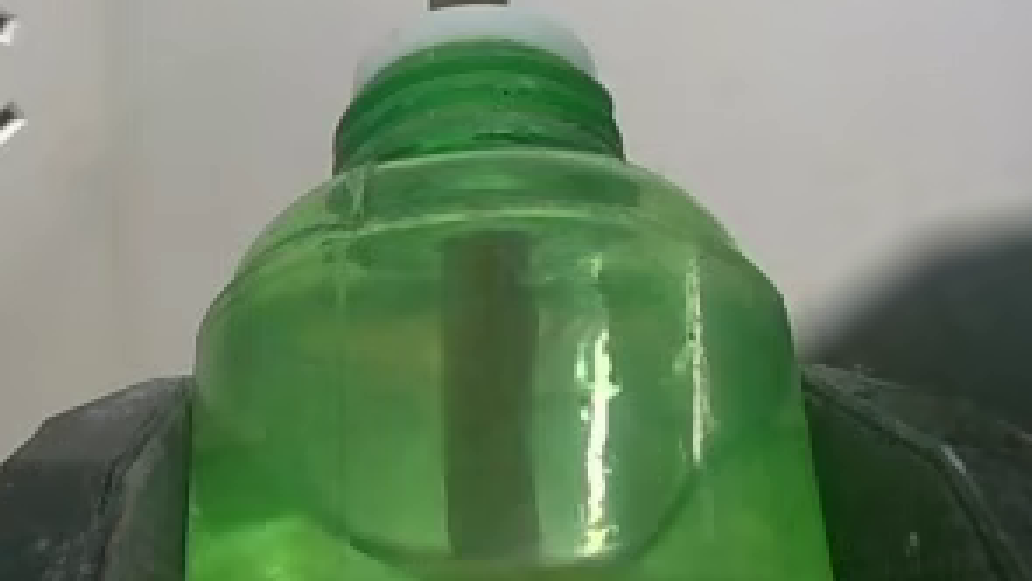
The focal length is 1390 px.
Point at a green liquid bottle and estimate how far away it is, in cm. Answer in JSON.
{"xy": [505, 502], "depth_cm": 8.1}
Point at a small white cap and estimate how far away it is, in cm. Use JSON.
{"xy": [442, 26], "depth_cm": 10.8}
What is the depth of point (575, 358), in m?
0.084
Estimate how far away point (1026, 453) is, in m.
0.076
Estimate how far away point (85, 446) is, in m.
0.084
